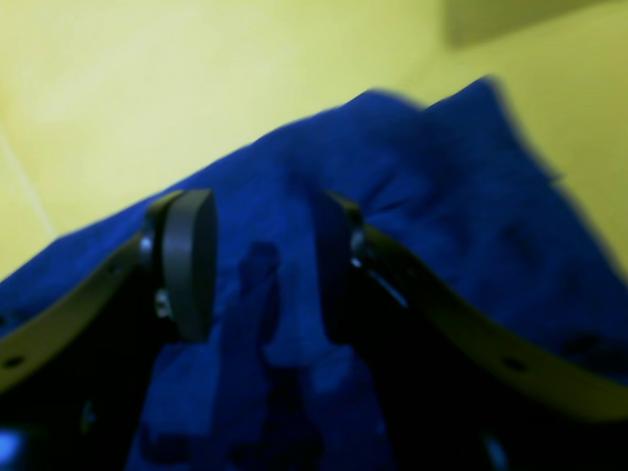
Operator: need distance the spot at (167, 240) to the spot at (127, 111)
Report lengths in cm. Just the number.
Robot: 14
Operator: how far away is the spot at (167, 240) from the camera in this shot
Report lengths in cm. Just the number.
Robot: 8
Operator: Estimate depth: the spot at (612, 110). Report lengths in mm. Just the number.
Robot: 173
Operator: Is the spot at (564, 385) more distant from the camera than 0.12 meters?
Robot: no
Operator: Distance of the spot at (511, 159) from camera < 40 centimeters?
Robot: yes
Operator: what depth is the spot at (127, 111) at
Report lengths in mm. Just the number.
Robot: 183
